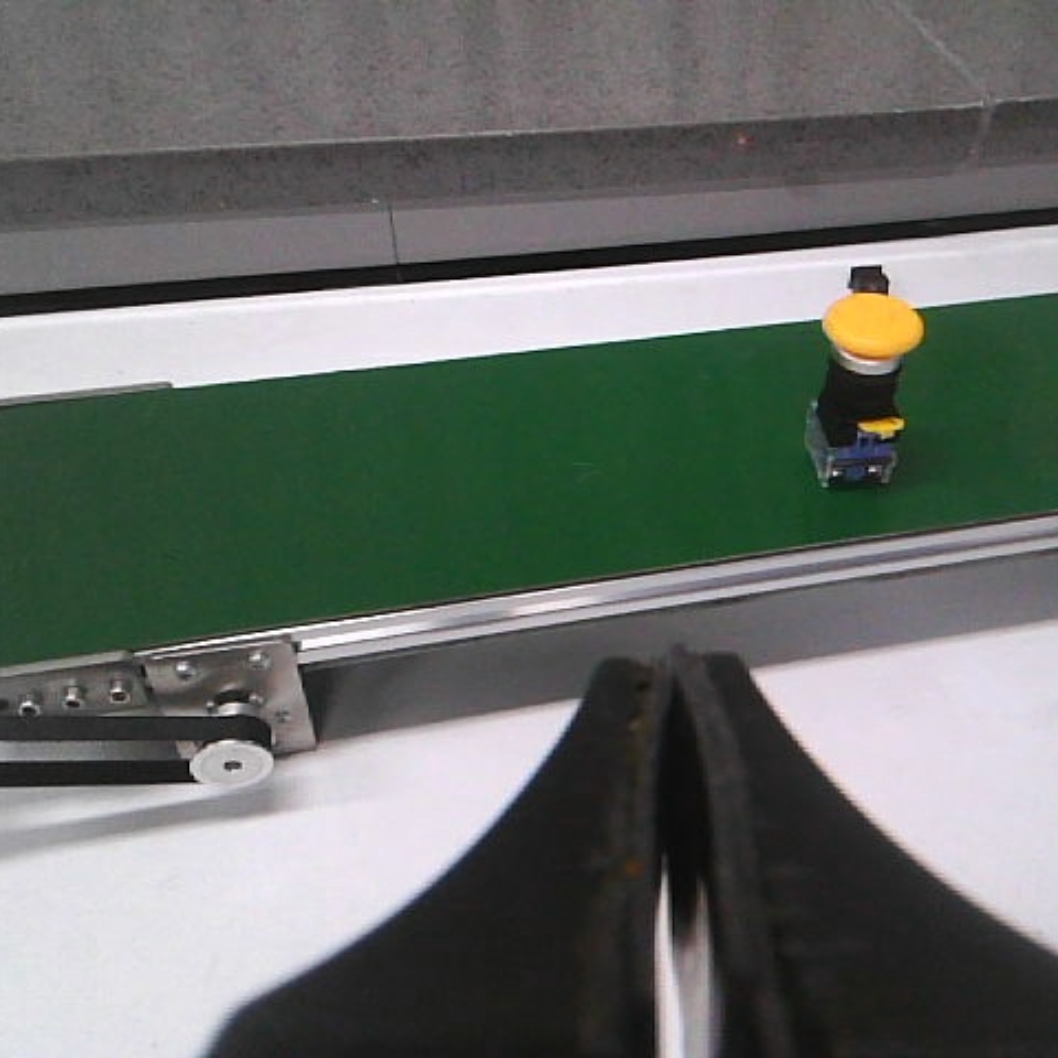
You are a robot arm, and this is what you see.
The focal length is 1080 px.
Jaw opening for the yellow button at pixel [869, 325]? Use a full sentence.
The true width of the yellow button at pixel [869, 325] is 36 millimetres.
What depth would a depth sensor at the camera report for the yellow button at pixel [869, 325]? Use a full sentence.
The yellow button at pixel [869, 325] lies at roughly 411 millimetres from the camera.
